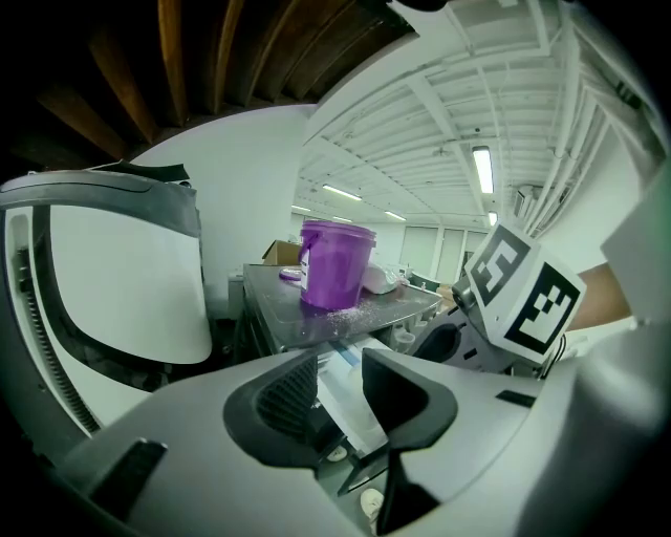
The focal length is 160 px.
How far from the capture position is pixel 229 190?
1161mm

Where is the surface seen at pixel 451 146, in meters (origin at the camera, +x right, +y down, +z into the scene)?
(1.343, -1.508, 1.385)

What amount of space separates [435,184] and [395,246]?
347.3 centimetres

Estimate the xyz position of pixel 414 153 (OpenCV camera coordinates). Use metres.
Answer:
(1.170, -1.844, 2.024)

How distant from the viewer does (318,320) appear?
258mm

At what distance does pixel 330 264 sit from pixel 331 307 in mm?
89

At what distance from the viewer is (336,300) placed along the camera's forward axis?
31.2 cm

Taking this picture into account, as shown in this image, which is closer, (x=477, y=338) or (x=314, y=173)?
(x=477, y=338)

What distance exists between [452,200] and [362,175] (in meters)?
2.318

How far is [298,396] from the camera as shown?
0.084m

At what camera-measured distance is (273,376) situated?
7.0 centimetres

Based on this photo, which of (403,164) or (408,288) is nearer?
(408,288)

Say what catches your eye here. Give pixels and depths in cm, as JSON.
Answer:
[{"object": "drawer", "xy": [339, 361], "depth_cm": 24.6}]

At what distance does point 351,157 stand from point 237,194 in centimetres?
217.3

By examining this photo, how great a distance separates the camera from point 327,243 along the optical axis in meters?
0.281

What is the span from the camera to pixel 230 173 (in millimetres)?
1111

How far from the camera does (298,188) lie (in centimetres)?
421.5
